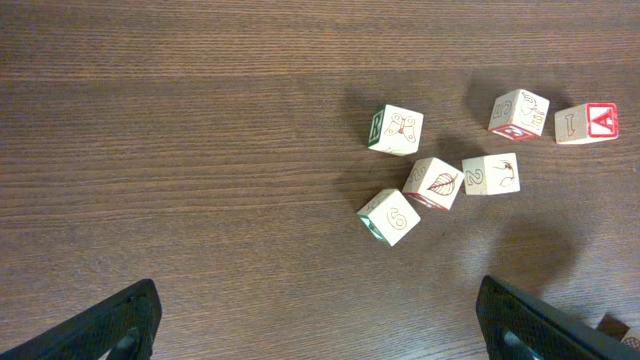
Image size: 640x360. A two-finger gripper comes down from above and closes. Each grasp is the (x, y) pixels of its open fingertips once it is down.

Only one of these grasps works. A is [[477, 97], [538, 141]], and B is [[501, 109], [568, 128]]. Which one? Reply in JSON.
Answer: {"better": "A", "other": "finger_hits_object"}

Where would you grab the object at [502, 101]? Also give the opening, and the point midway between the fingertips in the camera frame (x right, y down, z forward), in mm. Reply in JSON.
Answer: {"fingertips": [[473, 94], [542, 143]], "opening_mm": 79, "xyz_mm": [165, -54, 283]}

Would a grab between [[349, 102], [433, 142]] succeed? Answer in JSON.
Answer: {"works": true}

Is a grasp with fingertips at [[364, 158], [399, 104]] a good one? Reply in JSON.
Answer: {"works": true}

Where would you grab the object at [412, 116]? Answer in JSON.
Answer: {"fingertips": [[349, 136], [427, 132]]}

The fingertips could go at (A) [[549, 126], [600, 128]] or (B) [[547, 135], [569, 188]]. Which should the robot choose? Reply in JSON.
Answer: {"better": "A", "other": "slips"}

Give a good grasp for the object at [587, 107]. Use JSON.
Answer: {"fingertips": [[572, 100], [573, 154]]}

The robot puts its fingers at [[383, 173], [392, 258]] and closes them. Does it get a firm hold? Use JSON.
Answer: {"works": true}

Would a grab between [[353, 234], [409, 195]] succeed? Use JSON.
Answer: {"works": false, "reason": "blocked"}

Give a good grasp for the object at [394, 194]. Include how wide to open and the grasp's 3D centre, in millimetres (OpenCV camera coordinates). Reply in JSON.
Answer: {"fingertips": [[362, 182], [404, 244]], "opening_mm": 61, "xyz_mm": [50, 26, 260]}

